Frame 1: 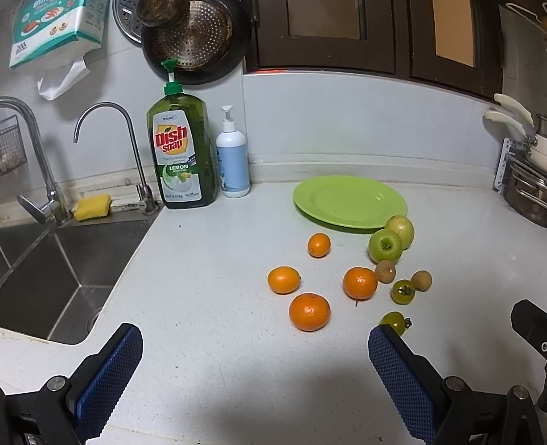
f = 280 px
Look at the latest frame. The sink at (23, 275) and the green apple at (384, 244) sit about 28.9 inches from each other.
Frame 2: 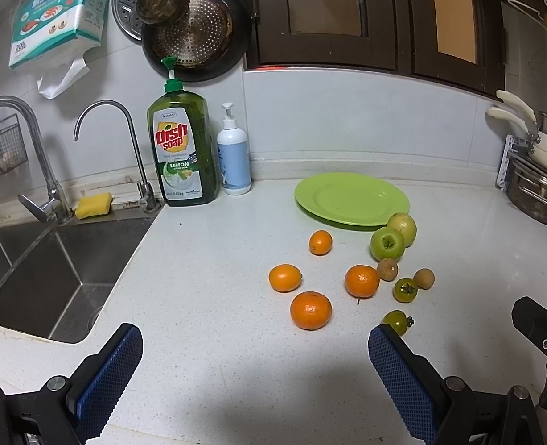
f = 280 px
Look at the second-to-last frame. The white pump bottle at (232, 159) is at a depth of 20.6 inches.
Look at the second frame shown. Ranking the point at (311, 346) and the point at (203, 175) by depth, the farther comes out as the point at (203, 175).
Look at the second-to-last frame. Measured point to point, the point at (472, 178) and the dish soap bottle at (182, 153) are 29.5 inches apart.
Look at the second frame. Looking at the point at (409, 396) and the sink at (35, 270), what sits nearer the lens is the point at (409, 396).
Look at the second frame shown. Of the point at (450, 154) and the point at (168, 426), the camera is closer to the point at (168, 426).
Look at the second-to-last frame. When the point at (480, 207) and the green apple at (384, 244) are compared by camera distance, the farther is the point at (480, 207).
